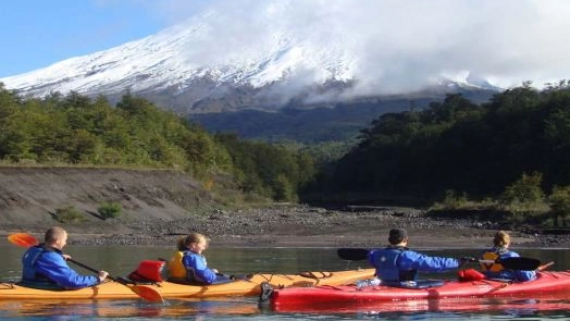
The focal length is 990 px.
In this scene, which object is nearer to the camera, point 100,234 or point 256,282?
point 256,282

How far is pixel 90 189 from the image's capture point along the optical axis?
62241 mm

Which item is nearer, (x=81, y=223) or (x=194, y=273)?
(x=194, y=273)

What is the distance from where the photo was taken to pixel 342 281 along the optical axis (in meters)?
19.2

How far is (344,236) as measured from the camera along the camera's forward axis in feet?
157

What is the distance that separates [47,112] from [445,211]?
31.9m

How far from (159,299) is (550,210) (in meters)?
42.5

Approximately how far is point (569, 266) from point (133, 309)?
16.5m

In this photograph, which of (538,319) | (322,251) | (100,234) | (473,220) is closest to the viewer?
(538,319)

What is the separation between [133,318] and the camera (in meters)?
15.1

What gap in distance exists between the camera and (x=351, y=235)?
48362mm

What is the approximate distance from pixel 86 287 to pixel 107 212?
42650 mm

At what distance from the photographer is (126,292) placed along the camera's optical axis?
16856 millimetres

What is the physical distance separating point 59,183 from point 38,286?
150 feet

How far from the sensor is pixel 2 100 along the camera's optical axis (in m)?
73.1

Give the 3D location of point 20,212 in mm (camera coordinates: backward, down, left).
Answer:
(-53830, 2844, 14423)

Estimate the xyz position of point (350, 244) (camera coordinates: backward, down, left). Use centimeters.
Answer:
(-4304, 363, -285)

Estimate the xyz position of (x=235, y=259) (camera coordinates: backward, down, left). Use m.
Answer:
(-31.37, 3.13, 1.57)

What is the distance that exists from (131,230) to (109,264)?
23.1 meters

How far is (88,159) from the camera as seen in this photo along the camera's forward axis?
71.6 metres

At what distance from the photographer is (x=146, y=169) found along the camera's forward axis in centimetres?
7402

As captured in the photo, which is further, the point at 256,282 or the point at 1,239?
the point at 1,239

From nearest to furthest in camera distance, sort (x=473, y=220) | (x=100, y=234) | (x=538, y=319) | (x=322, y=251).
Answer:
(x=538, y=319), (x=322, y=251), (x=100, y=234), (x=473, y=220)
